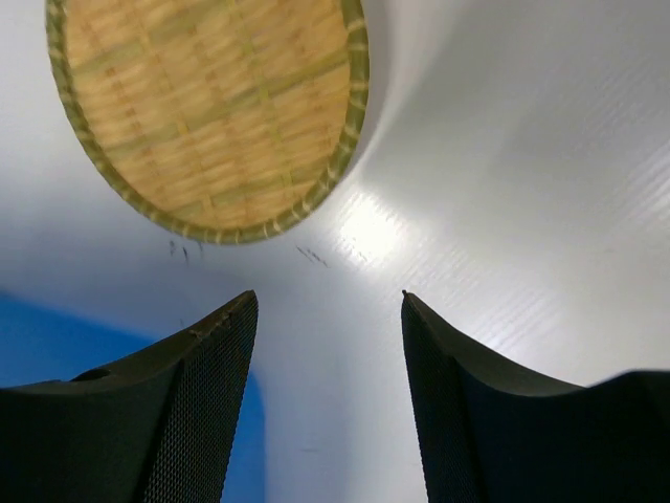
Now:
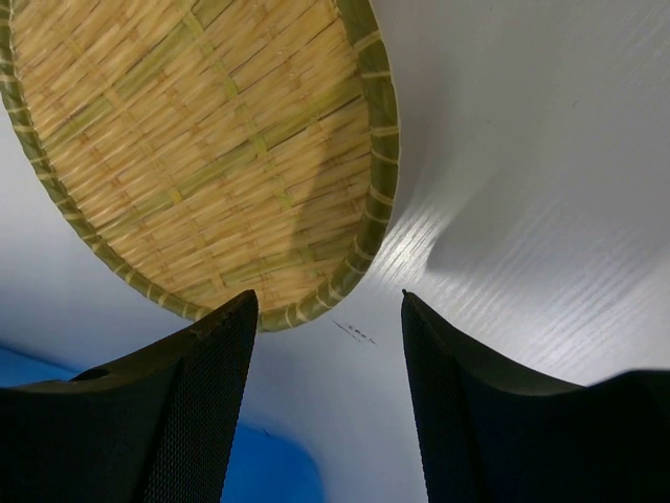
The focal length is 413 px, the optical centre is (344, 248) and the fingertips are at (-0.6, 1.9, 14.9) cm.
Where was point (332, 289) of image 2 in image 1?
[305, 204]
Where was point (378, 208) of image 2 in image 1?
[349, 141]
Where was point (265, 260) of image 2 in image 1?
[252, 185]
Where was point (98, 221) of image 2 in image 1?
[108, 144]
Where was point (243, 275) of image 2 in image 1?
[231, 197]
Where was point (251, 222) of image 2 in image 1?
[245, 154]
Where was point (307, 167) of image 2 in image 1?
[298, 112]
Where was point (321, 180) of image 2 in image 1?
[308, 123]
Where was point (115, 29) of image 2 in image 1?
out of view
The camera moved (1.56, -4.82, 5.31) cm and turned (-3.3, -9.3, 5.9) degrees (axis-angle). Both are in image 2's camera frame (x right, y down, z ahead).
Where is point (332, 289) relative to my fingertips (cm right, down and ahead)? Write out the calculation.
In image 1: (305, 204)
Lens distortion: small
With the camera's turn undone = (305, 204) rotated by (3.3, 9.3, -5.9) degrees = (366, 181)
Shift in y = 181 - 289 = -108 px
Pixels from centre = 181 - 248 = -67 px
Depth = (focal length * move down - pixels from centre * move ahead) / shift = (413 * (-4.82) - (-67) * 5.31) / (-108) = (-1990.66 - (-355.77)) / (-108) = -1634.89 / (-108) = 15.1 cm
Right of the camera = (x - centre x) * depth / focal length = (332 - 344) * 15.1 / 413 = -0.4 cm
Down from the camera = (y - centre y) * depth / focal length = (289 - 248) * 15.1 / 413 = 1.5 cm
Offset = (right, down, depth) - fingertips = (-0.4, 1.5, 15.1) - (-0.6, 1.9, 14.9) = (0.2, -0.4, 0.2) cm
Between the fingers? yes
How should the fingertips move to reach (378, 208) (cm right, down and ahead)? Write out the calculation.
In image 1: (349, 141)
Lens distortion: small
With the camera's turn undone = (349, 141) rotated by (3.3, 9.3, -5.9) degrees = (405, 110)
Shift in y = 110 - 208 = -98 px
Pixels from centre = 110 - 248 = -138 px
Depth = (focal length * move down - pixels from centre * move ahead) / shift = (413 * (-4.82) - (-138) * 5.31) / (-98) = (-1990.66 - (-732.78)) / (-98) = -1257.88 / (-98) = 12.8 cm
Right of the camera = (x - centre x) * depth / focal length = (378 - 344) * 12.8 / 413 = 1.1 cm
Down from the camera = (y - centre y) * depth / focal length = (208 - 248) * 12.8 / 413 = -1.2 cm
Offset = (right, down, depth) - fingertips = (1.1, -1.2, 12.8) - (-0.6, 1.9, 14.9) = (1.7, -3.1, -2.1) cm
Between the fingers? no
